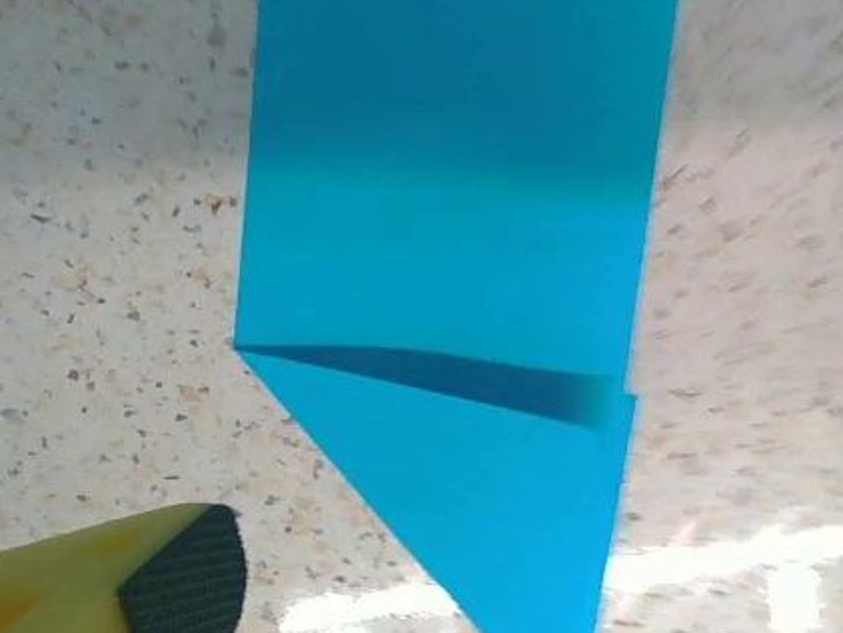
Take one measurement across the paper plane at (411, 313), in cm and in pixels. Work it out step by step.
Real span ≈ 9.5 cm
Edges: (239, 295), (632, 338)
Apparent span = sqrt((632 - 239)^2 + (338 - 295)^2) = 395 px
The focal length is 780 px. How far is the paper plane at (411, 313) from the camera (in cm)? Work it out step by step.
Depth = focal length * real span / apparent span = 780 * 9.5 / 395 = 18.8 cm
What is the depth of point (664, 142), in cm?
19.6
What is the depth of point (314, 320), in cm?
18.8
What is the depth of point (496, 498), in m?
0.191
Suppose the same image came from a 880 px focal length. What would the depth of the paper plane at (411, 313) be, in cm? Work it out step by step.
Depth = focal length * real span / apparent span = 880 * 9.5 / 395 = 21.2 cm
